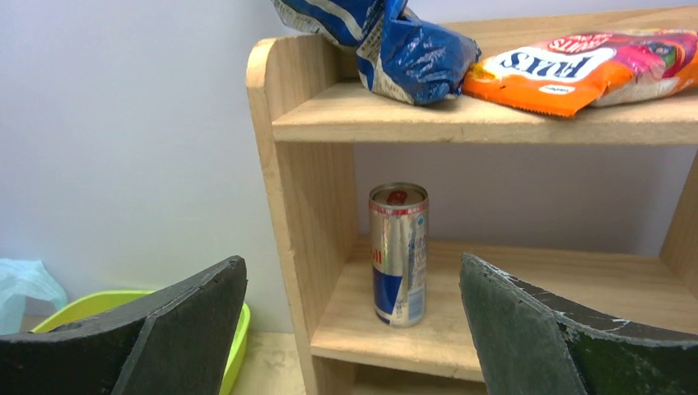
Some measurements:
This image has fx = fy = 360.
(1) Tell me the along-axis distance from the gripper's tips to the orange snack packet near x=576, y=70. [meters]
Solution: around 0.128 m
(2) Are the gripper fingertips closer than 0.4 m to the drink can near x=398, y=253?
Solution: yes
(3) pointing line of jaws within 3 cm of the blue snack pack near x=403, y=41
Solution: no
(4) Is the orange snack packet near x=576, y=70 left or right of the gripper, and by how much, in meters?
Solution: right: 0.140 m
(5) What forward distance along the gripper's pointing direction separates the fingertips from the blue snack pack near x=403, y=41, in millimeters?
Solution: around 164 mm
